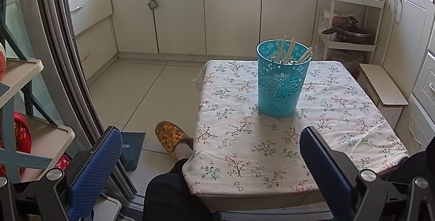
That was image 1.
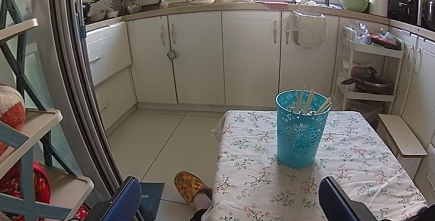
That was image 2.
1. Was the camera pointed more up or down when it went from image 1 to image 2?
up
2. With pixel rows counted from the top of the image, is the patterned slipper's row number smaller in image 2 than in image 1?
no
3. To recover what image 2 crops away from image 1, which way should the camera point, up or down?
down
